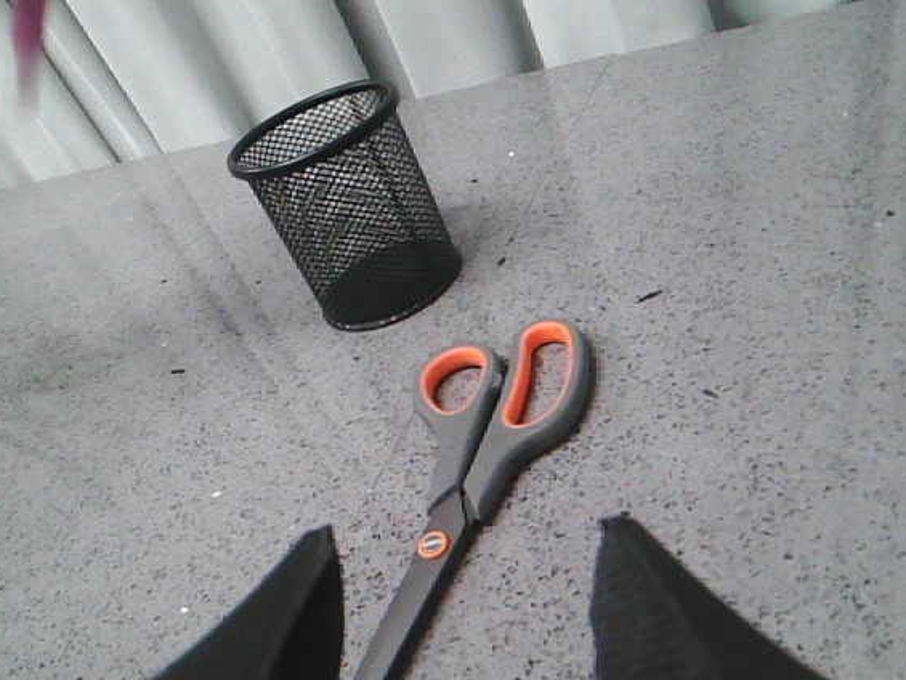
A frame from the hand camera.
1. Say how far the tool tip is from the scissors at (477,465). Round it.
17 centimeters from the fingertips.
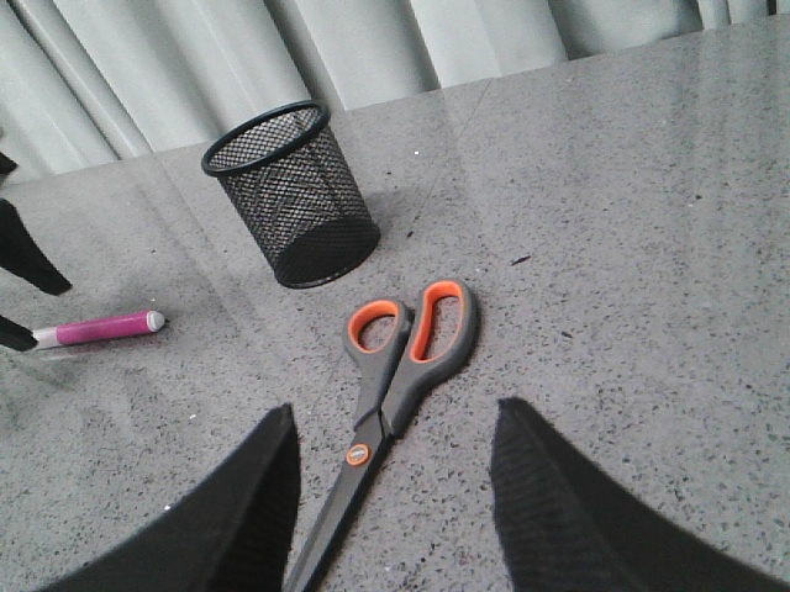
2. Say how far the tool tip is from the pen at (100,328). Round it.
39 centimeters from the fingertips.
